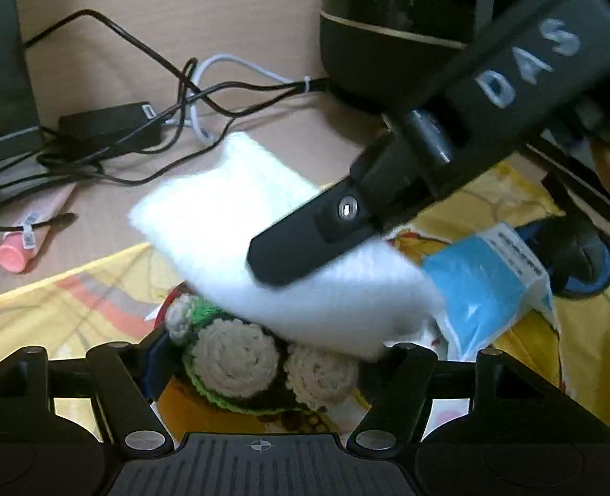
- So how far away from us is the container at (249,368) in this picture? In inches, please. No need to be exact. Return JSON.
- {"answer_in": 5}
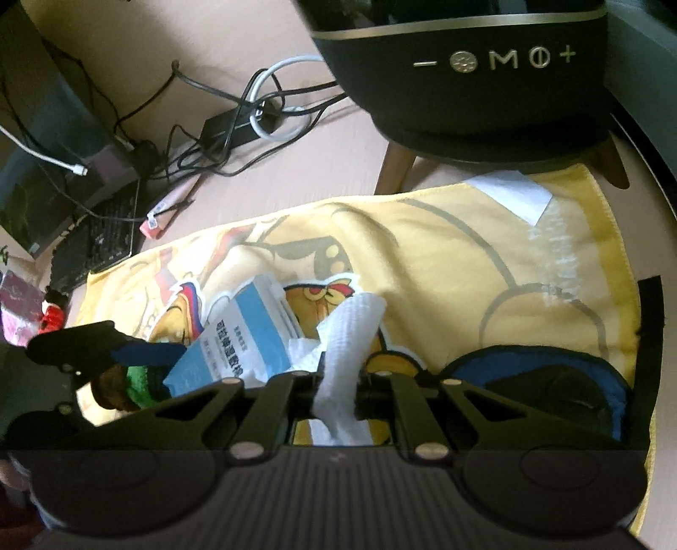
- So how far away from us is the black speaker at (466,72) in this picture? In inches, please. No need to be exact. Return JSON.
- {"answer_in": 4}
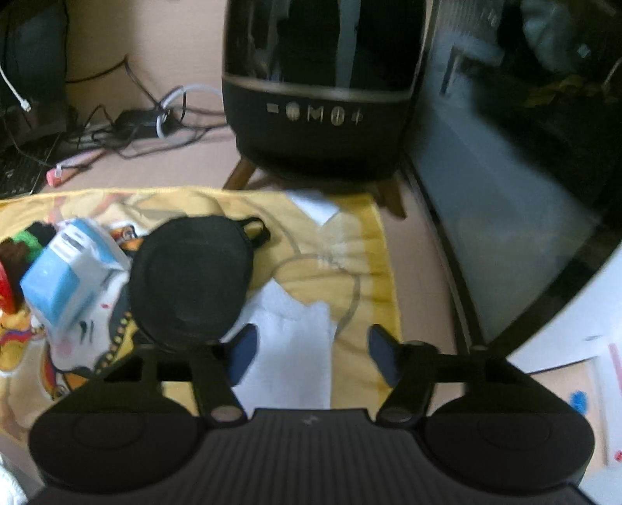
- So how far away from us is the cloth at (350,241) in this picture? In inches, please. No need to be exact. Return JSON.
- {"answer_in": 12}
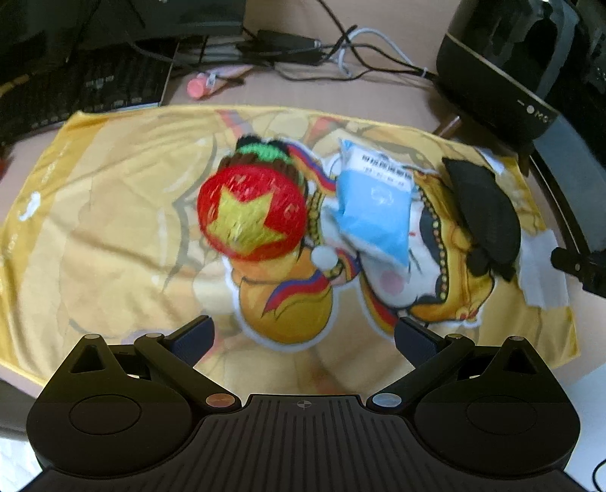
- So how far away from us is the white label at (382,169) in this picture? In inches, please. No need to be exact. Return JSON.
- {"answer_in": 9}
